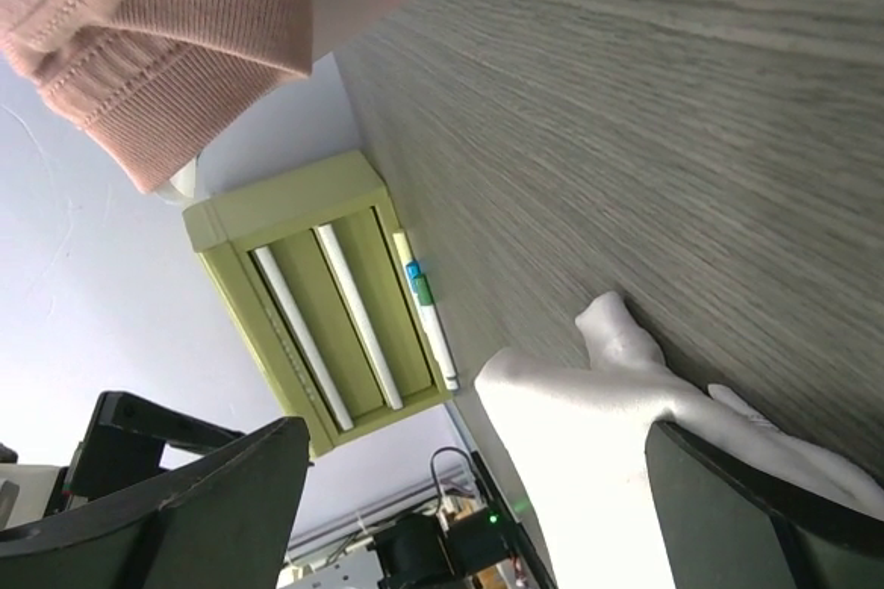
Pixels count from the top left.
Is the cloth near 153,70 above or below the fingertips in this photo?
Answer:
above
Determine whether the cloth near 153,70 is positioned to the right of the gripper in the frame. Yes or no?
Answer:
no
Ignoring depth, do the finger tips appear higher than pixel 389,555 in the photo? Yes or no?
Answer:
yes
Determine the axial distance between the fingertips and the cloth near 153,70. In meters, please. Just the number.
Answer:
0.035
